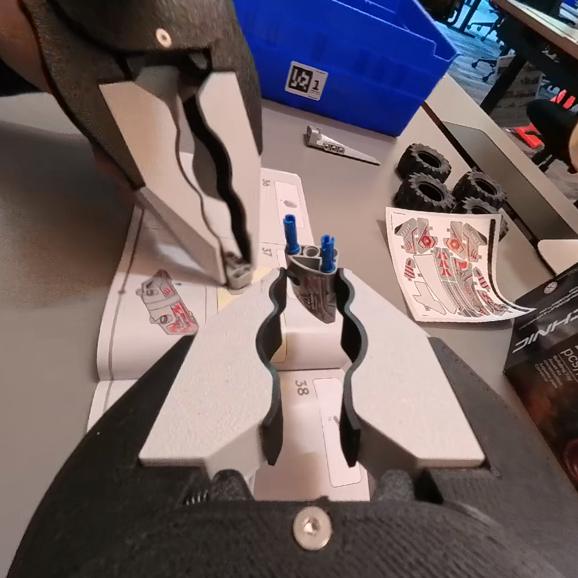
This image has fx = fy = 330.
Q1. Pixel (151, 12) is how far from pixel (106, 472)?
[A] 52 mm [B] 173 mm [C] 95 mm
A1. B

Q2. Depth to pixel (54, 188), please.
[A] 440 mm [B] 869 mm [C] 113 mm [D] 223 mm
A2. D

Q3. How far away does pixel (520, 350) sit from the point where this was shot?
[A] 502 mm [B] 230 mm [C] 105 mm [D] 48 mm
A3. B

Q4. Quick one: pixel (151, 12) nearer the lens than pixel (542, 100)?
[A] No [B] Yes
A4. B

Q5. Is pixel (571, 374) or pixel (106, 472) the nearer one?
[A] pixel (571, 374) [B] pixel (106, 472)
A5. B

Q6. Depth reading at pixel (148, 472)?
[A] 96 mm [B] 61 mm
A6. B

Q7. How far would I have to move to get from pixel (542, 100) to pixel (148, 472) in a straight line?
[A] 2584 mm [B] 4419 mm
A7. A

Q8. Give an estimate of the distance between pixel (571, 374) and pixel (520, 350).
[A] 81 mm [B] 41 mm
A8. B

